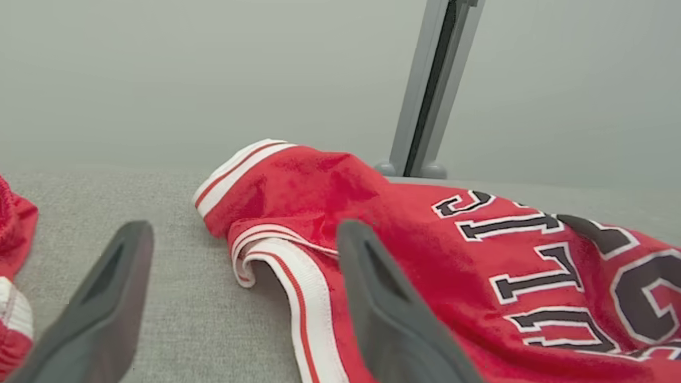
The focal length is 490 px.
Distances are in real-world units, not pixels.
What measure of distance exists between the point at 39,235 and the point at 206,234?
10.2 centimetres

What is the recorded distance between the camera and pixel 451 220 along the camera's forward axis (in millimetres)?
270

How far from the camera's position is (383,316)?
0.081 meters

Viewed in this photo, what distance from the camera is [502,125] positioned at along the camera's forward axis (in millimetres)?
778

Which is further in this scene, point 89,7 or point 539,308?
point 89,7

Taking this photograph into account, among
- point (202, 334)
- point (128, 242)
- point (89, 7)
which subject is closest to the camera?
point (128, 242)

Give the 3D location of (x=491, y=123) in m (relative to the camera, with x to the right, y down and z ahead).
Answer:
(0.219, -0.100, 0.775)

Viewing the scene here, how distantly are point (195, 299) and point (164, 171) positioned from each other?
170mm

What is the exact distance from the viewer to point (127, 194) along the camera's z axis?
33.7 centimetres

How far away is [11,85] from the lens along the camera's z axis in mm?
581

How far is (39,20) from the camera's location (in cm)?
55.6

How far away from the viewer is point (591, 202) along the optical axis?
44.7cm

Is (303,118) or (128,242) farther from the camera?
(303,118)

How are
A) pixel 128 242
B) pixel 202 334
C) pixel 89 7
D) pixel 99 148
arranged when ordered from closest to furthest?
1. pixel 128 242
2. pixel 202 334
3. pixel 89 7
4. pixel 99 148

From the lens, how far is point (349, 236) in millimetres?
99

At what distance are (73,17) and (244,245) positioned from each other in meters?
0.480

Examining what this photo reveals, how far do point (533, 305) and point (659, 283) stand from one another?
5.9cm

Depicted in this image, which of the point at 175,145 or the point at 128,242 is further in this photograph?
the point at 175,145

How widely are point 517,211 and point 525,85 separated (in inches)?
20.66

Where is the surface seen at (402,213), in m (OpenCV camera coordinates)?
(0.031, 0.012, 0.267)

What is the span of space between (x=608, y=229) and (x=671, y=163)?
2.372 ft

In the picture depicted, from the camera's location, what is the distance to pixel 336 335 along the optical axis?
0.757ft

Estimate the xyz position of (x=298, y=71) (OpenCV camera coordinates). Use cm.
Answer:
(-5.8, -16.0, 66.2)
